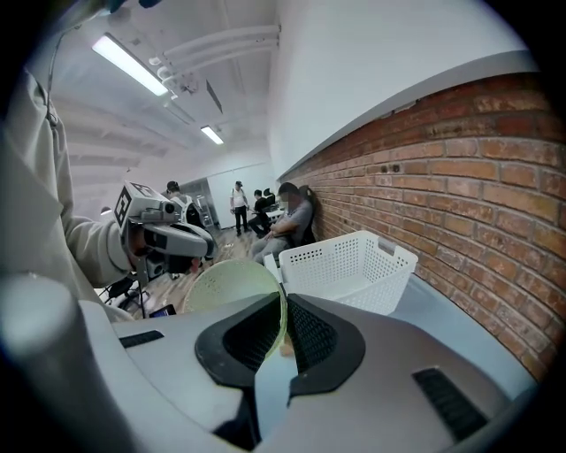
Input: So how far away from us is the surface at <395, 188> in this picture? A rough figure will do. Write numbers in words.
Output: four hundred seventy-one millimetres
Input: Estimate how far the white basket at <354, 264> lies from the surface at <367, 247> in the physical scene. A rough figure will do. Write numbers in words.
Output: ninety-eight millimetres
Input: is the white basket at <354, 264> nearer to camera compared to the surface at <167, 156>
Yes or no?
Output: yes
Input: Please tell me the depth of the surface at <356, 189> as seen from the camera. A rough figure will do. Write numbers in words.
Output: seven hundred fifty-seven millimetres
